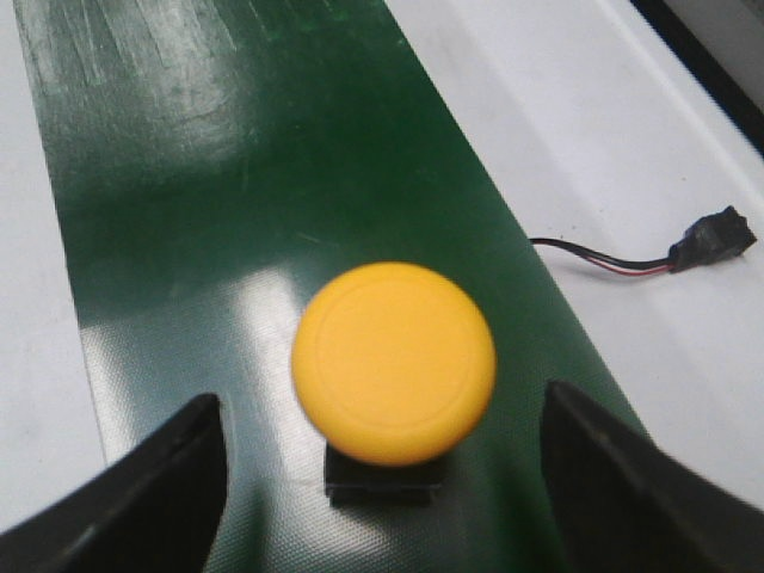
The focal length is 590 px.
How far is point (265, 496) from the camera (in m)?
0.16
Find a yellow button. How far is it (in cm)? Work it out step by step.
Position in the image: (394, 355)
Endpoints: (347, 272), (439, 454)
Apparent span = √((439 - 347)² + (454 - 272)²) = 204 px
Actual span ≈ 3.9 cm
Distance from the camera = focal length × actual span / apparent span = 590 × 3.9 / 204 = 11.3 cm
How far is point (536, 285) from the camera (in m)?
0.20
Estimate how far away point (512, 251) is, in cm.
20.1
